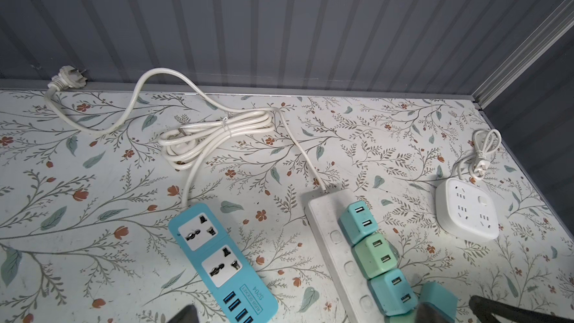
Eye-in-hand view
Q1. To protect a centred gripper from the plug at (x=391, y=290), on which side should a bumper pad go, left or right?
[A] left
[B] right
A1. [B] right

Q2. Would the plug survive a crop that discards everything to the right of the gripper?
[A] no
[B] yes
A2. [A] no

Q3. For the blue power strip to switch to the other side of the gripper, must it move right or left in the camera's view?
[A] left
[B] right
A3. [B] right

